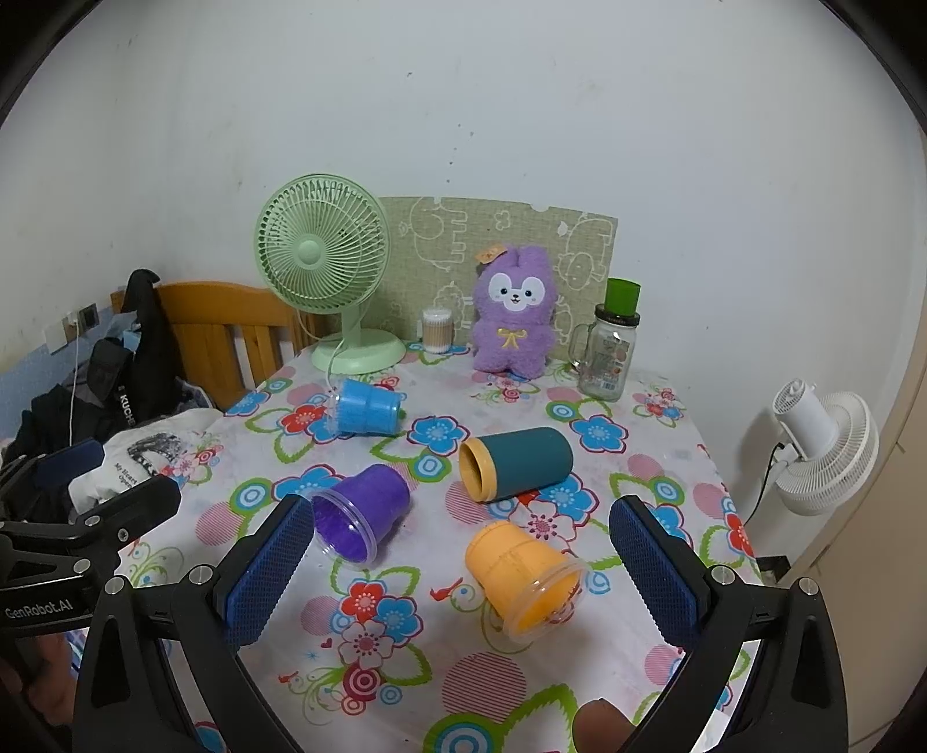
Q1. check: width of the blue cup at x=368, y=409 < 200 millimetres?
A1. Yes.

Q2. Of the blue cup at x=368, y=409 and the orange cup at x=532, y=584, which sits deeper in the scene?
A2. The blue cup is further.

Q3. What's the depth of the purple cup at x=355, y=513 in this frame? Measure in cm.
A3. Its depth is about 25 centimetres.

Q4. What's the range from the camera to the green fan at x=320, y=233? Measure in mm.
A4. Close to 425 millimetres.

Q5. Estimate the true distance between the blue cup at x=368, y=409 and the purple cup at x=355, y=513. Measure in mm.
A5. Roughly 174 millimetres in a straight line.

